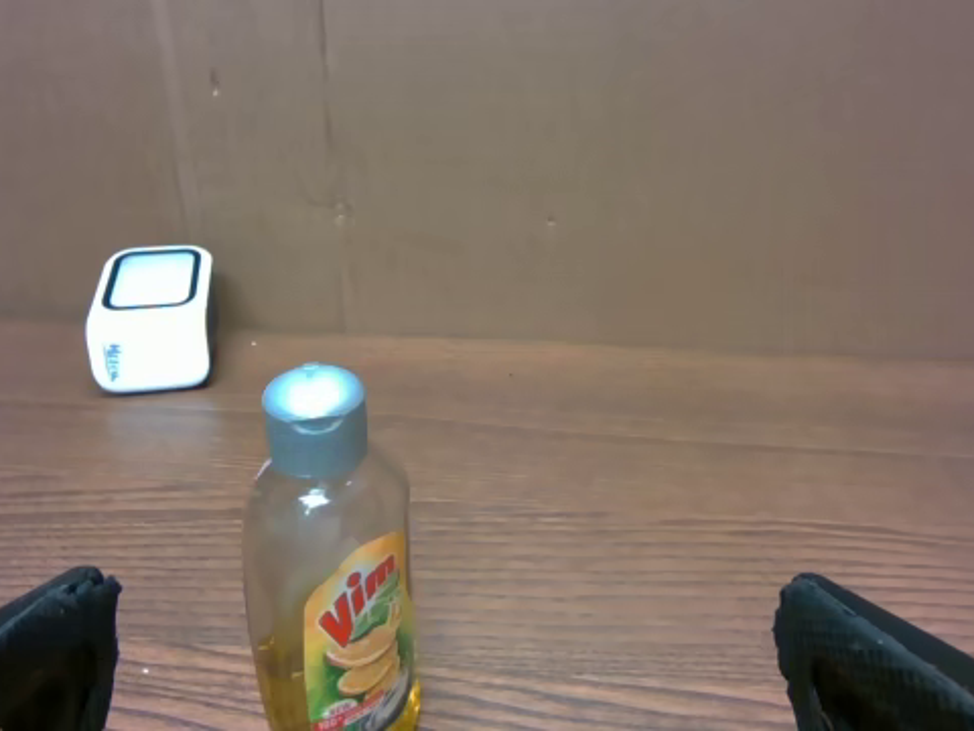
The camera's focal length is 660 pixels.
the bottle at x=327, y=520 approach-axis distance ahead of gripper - 9.3 cm
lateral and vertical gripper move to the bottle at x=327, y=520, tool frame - 4.2 cm to the left, 5.8 cm down
